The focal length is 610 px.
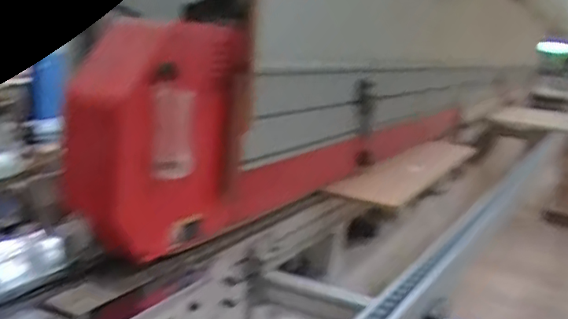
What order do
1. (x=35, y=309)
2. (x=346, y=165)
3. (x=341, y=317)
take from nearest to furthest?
1. (x=35, y=309)
2. (x=341, y=317)
3. (x=346, y=165)

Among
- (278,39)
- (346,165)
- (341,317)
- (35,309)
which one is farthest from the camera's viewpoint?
(346,165)

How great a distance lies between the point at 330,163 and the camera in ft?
6.50

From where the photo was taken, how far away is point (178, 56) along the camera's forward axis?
1.09 metres

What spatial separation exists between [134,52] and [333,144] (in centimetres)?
106.3

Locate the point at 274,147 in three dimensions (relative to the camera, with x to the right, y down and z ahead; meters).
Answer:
(-0.030, -0.040, 1.982)

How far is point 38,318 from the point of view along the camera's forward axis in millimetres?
914

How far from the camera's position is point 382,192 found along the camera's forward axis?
2.12 meters

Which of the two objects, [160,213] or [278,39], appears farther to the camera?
[278,39]

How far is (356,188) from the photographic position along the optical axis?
2084mm

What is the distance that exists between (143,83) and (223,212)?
33.1cm

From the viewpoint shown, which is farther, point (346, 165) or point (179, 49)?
point (346, 165)

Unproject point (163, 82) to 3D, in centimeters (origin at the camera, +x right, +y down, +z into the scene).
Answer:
(-18.5, -11.8, 92.9)

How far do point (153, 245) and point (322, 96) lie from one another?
2.737 ft

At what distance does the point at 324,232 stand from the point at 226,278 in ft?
1.82

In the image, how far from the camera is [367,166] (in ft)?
6.39

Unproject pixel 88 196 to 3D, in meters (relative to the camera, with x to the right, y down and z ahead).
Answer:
(-0.317, 0.059, 0.982)

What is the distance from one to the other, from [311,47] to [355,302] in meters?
0.68

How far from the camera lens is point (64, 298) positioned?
92.4 cm

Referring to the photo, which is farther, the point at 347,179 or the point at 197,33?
the point at 347,179

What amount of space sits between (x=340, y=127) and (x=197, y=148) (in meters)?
0.79

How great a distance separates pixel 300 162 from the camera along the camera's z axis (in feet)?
6.62

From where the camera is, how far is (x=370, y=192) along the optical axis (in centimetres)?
207.7
